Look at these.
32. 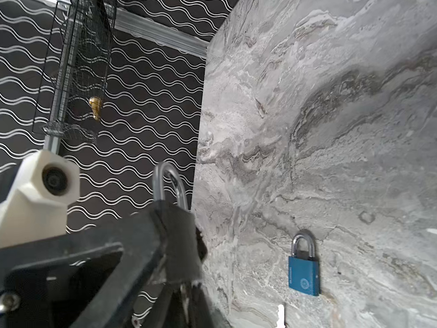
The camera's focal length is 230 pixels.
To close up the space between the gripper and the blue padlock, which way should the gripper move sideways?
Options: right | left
right

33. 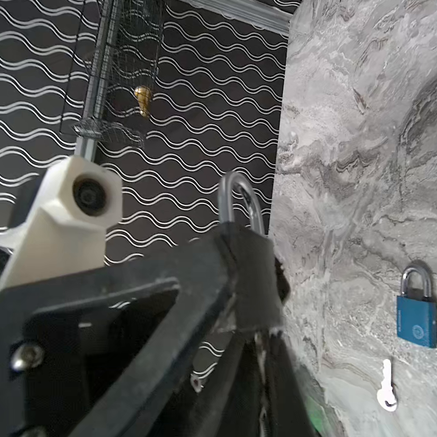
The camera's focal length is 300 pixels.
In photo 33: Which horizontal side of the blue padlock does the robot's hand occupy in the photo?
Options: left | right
left

